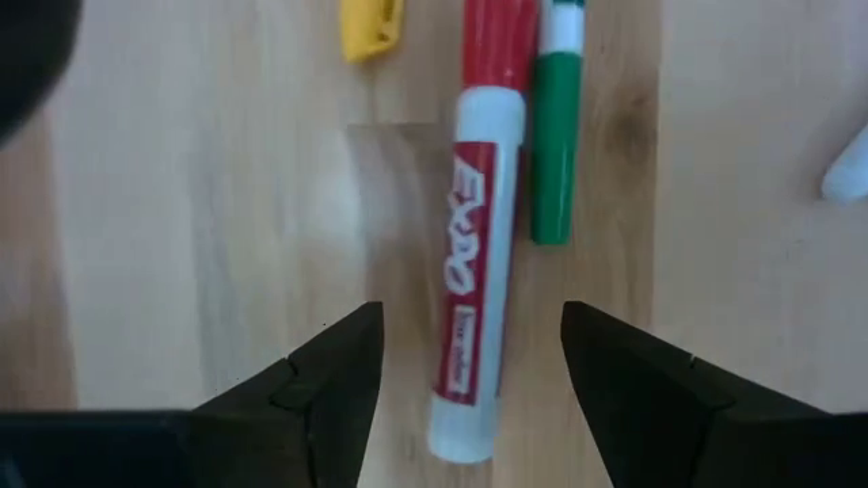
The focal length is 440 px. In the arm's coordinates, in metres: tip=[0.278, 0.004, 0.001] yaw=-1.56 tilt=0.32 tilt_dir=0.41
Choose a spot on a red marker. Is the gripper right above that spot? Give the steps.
Red marker: at (478, 258)
Spot straight below the gripper: (477, 324)
Offset right in the picture ~ 0.000 m
Offset up in the picture ~ 0.017 m
Picture right, in the arm's axes = (cos(yaw), sin(yaw)) = (cos(-1.56), sin(-1.56)) = (0.011, -1.000)
Picture up, in the arm's axes = (-sin(yaw), cos(yaw)) = (1.000, 0.011)
Move = offset right * picture right + offset up * picture up = 0.000 * (0.011, -1.000) + 0.017 * (1.000, 0.011) = (0.017, 0.000) m
Target = tip + move = (0.278, 0.004) + (0.017, 0.000) = (0.295, 0.004) m
Length of the move = sqrt(0.017**2 + 0.000**2) = 0.017 m
Lined up (within 0.02 m)? 0.017 < 0.02, so yes
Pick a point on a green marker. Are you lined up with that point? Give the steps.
Green marker: at (555, 129)
Spot straight below the gripper: (477, 324)
Offset right in the picture ~ 0.019 m
Offset up in the picture ~ 0.049 m
Picture right, in the arm's axes = (cos(yaw), sin(yaw)) = (cos(-1.56), sin(-1.56)) = (0.011, -1.000)
Picture up, in the arm's axes = (-sin(yaw), cos(yaw)) = (1.000, 0.011)
Move = offset right * picture right + offset up * picture up = 0.019 * (0.011, -1.000) + 0.049 * (1.000, 0.011) = (0.049, -0.018) m
Target = tip + move = (0.278, 0.004) + (0.049, -0.018) = (0.327, -0.014) m
Length of the move = sqrt(0.049**2 + (-0.018)**2) = 0.052 m
Lined up (within 0.02 m)? 0.052 >= 0.02, so no
